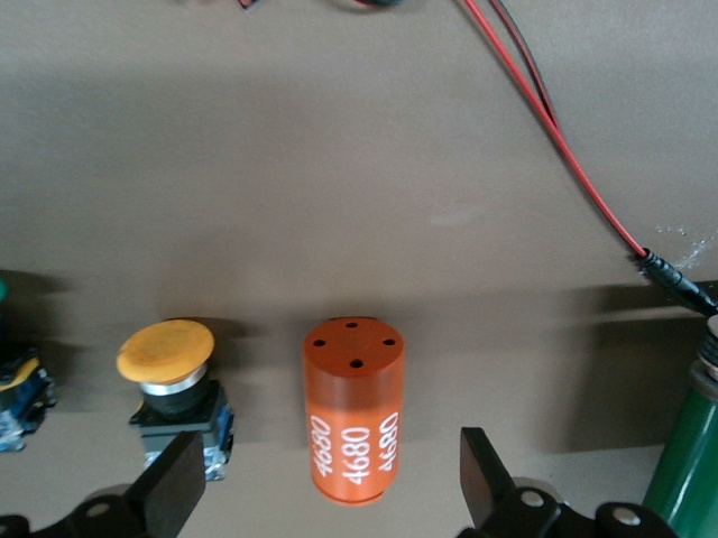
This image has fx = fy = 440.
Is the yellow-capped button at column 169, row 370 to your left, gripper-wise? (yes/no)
yes
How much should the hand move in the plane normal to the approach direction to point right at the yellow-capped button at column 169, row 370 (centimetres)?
left 6.9 centimetres, up 2.1 centimetres
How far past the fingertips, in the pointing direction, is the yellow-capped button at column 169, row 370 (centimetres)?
1.5 centimetres
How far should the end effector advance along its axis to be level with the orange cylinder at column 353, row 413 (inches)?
0.4 inches
